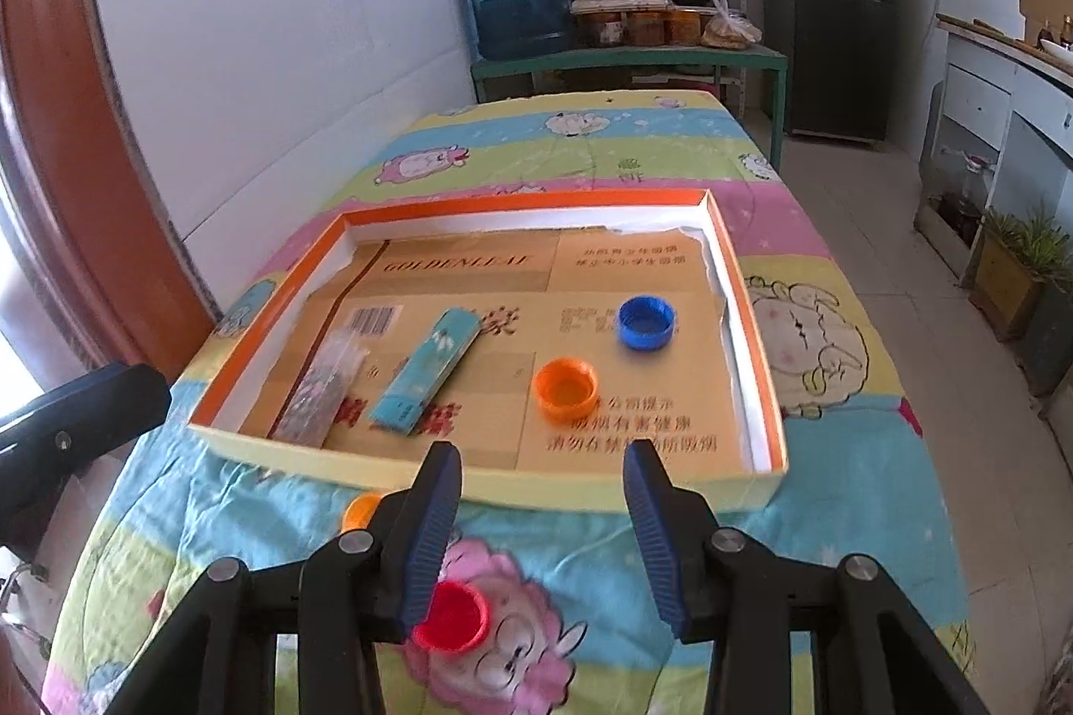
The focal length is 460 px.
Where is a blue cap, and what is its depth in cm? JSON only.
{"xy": [647, 321], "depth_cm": 25.0}
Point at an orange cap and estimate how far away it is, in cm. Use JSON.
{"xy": [566, 387], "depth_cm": 22.7}
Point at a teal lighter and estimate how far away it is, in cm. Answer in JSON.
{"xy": [425, 370], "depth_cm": 23.6}
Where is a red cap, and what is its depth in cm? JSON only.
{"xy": [451, 616], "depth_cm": 14.9}
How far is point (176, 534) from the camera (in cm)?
18.1
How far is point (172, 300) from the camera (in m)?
0.29
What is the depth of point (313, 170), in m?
0.47
